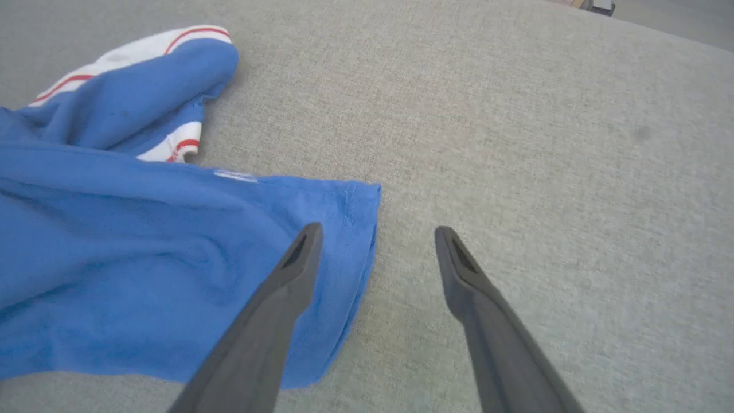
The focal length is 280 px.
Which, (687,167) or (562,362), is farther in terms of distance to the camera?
(687,167)

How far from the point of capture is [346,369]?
0.146m

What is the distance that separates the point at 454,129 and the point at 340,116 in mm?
75

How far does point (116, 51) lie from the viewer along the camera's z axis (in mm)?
186

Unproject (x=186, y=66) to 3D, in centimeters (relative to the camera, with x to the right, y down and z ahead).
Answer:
(-11.3, -8.6, 17.3)

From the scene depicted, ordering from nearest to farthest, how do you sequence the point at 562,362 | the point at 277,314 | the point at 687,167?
the point at 277,314 → the point at 562,362 → the point at 687,167

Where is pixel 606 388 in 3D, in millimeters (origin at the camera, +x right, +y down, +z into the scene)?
(118, 91, 135)

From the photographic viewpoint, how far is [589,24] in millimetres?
217

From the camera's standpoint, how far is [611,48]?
8.04 inches

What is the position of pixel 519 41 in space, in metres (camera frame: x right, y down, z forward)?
(0.112, -0.121, 0.207)

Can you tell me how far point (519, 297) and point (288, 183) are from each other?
0.141m

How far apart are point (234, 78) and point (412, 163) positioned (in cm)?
14.4

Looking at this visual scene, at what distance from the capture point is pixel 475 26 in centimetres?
21.4

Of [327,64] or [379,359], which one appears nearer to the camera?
[379,359]

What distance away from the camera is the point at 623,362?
13.7cm

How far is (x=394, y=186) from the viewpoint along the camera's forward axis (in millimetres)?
171

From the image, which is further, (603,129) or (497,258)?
(603,129)

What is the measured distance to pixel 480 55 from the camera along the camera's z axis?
20.2 centimetres

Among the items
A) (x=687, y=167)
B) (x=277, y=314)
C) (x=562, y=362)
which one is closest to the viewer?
(x=277, y=314)

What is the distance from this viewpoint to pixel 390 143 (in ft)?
0.590

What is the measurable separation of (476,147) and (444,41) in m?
0.092

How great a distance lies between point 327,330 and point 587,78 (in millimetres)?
236

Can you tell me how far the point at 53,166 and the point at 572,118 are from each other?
0.987 ft
